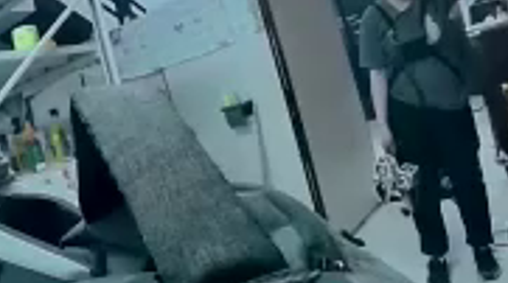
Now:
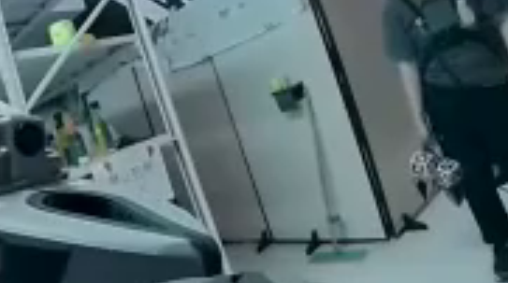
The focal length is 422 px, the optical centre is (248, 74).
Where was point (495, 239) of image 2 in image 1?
[432, 253]
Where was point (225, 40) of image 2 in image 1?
[178, 54]
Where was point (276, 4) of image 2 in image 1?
[231, 22]
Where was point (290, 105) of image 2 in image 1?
[239, 121]
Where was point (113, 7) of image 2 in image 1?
[76, 18]
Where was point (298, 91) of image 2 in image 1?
[248, 107]
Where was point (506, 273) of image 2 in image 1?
out of view
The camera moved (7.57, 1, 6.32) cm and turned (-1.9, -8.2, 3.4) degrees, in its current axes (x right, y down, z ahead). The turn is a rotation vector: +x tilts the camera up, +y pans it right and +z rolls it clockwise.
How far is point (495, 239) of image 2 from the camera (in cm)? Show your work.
Match in image 1: (432, 253)
Lens distortion: too large to triangulate
Depth by eye ≈ 169.7 cm
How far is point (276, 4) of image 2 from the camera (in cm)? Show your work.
Match in image 1: (231, 22)
Lens distortion: small
Without the rotation = (231, 22) rotated by (1.9, 8.2, -3.4) degrees = (288, 7)
Disparity in x = 288 - 276 = 12 px
Pixels from centre = 288 - 248 = 40 px
Depth = (focal length · move right - pixels from centre · move ahead) / disparity = (422 · 7.57 - 40 · 6.32) / 12 = (3194.54 - 252.8) / 12 = 2941.74 / 12 = 245.1 cm
